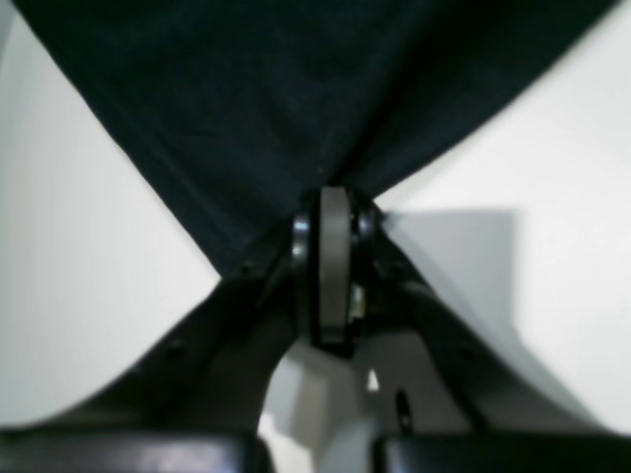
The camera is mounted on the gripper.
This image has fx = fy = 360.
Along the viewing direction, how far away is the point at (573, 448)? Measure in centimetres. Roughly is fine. Roughly 4 centimetres
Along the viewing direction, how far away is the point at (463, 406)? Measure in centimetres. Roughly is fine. Roughly 5 centimetres
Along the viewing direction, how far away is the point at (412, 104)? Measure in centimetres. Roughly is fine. Roughly 14 centimetres
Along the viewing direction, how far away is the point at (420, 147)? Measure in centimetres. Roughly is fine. Roughly 14 centimetres
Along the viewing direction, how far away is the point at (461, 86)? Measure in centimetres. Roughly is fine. Roughly 14 centimetres
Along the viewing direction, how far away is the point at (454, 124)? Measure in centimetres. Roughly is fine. Roughly 14 centimetres
